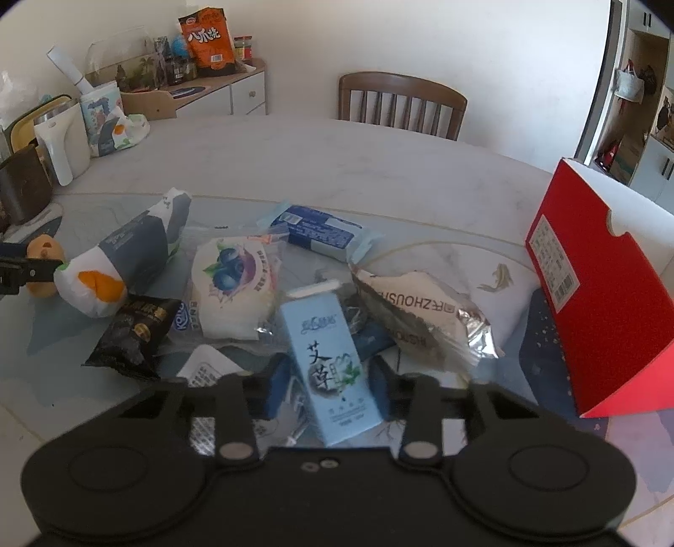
If I drew a straight line from the pale blue carton seen at (342, 407) to the foil wrapper seen at (434, 322), how long would it be (cm)?
Answer:
7 cm
Tell me if the pale blue carton seen at (342, 407) is wider than 4.4 cm. Write 1 for yes and 0 for no.
Answer:
0
how long the pale blue carton seen at (342, 407) is (cm)?
Answer:
6 cm
Report the depth value at the foil wrapper seen at (434, 322). I need it in cm.
Answer:
16 cm
How far off is the pale blue carton seen at (342, 407) from whoever took this picture (cm)?
Answer:
13 cm
Please report the distance between the lens and the red box seen at (597, 228). I need it in cm.
Answer:
17 cm
